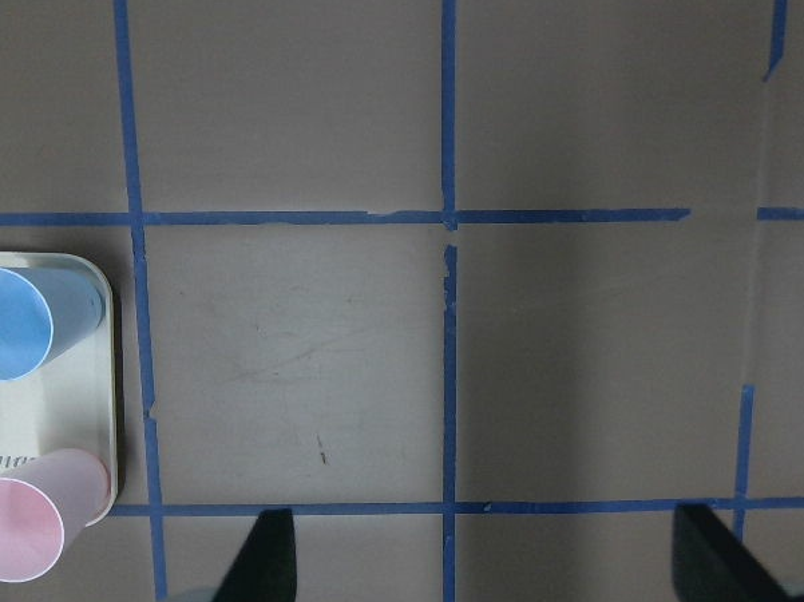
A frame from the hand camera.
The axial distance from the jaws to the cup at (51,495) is 251 mm.
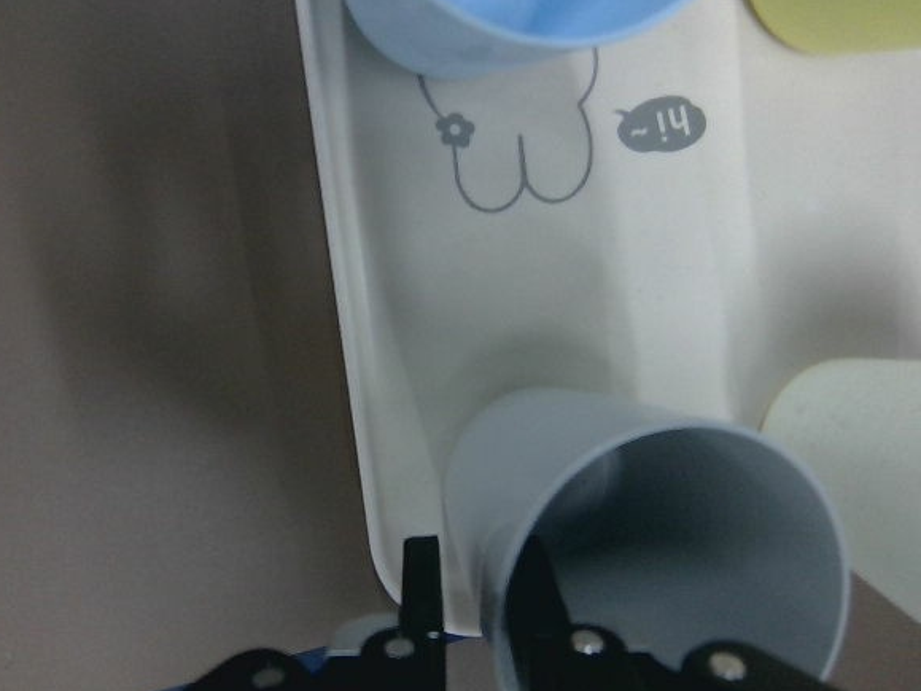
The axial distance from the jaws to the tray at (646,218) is 72 mm.
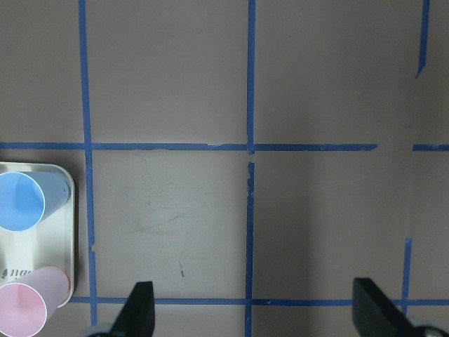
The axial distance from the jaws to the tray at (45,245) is 327 mm.
